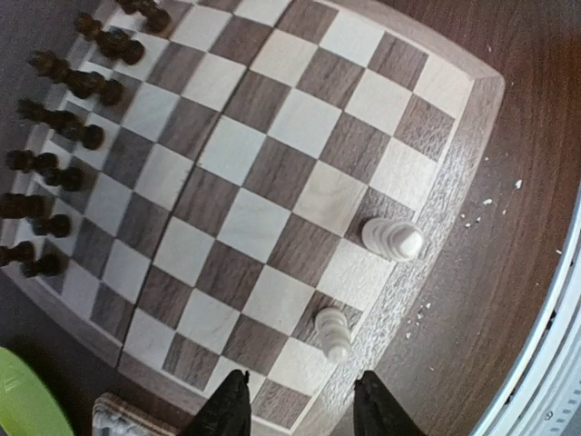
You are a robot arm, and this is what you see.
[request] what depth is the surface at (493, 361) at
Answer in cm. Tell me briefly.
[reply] Close to 18.5 cm.
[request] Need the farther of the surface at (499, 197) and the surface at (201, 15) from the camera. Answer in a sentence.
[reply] The surface at (499, 197) sits farther back.
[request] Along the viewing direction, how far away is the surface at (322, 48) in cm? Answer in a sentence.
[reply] It's about 15.4 cm away.
